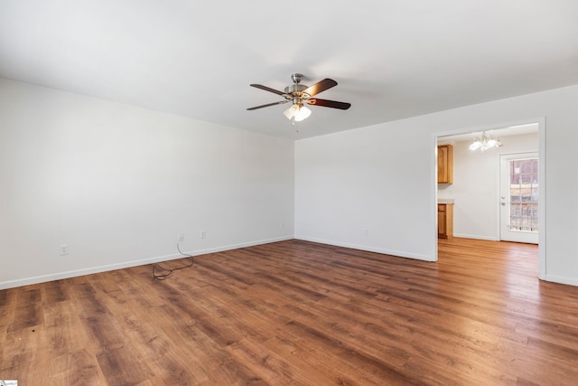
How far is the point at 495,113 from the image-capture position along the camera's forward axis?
3.79 meters

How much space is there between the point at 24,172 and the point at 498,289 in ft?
19.8

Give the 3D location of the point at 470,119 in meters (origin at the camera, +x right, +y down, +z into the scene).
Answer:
(2.80, -1.13, 4.01)

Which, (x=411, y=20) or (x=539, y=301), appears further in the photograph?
(x=539, y=301)

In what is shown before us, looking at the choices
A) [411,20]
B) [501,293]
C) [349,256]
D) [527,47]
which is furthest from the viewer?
[349,256]

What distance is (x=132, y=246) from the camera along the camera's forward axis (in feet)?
13.5

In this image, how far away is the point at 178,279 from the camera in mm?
3498

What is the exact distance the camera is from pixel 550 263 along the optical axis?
3.39m

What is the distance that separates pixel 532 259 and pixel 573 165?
1.97m

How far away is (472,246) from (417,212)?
85.2 inches

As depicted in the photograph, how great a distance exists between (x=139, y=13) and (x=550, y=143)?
4.86 m

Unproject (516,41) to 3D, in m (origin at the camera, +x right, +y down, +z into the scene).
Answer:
(1.98, -1.32, 2.26)

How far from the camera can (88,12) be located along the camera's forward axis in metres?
1.95

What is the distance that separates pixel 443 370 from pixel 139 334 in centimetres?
231

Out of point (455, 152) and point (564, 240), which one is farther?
point (455, 152)

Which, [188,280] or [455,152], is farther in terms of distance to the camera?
[455,152]

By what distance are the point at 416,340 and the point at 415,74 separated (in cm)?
267

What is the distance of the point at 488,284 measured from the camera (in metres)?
3.29

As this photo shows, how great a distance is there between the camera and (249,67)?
2.74m

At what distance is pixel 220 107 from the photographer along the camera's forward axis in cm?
408

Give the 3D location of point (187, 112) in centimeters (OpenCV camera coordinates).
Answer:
(-173, -137, 440)

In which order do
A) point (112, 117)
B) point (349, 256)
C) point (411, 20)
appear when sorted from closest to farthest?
point (411, 20)
point (112, 117)
point (349, 256)

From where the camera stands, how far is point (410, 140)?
466 centimetres
